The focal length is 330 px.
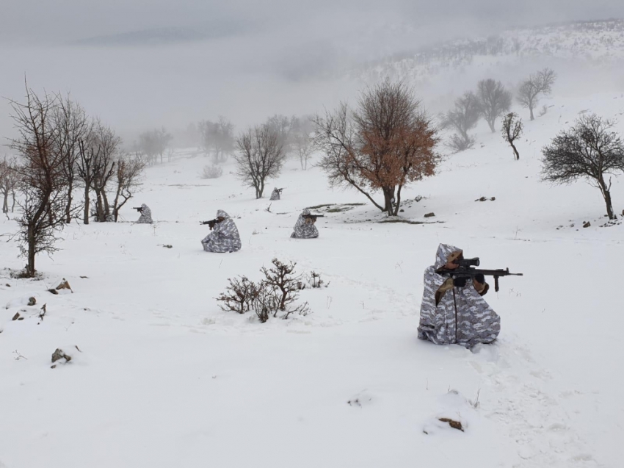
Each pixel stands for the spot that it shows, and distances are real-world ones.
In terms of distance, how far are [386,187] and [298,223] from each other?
8893 millimetres

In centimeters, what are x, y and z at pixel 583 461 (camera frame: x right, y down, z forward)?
(211, 176, 255)

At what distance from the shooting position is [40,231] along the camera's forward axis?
7328mm

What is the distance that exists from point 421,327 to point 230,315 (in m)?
3.22

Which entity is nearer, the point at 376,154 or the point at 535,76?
the point at 376,154

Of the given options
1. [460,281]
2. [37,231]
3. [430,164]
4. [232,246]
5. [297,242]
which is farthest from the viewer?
[430,164]

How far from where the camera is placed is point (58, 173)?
6664 millimetres

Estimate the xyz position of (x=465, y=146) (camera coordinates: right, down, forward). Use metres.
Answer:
(24.66, -14.01, 52.56)

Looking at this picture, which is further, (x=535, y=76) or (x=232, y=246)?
(x=535, y=76)

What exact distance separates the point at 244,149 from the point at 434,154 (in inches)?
913

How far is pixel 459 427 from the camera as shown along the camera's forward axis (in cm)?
283

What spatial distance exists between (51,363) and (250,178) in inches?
1483

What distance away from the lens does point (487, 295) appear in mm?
6848

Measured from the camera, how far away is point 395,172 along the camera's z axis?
19.9m

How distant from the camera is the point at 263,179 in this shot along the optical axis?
36.9m

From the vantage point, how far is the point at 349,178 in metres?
22.2

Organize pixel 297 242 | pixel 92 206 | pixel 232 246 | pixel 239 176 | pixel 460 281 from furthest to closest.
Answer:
pixel 239 176, pixel 92 206, pixel 297 242, pixel 232 246, pixel 460 281

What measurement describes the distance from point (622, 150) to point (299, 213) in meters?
18.5

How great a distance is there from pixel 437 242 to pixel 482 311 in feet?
31.9

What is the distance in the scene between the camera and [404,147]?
20.2 m

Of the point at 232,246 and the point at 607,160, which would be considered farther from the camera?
the point at 607,160

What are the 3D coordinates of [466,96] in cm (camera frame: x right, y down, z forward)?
(2837, -2520, 6019)

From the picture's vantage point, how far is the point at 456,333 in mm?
4402
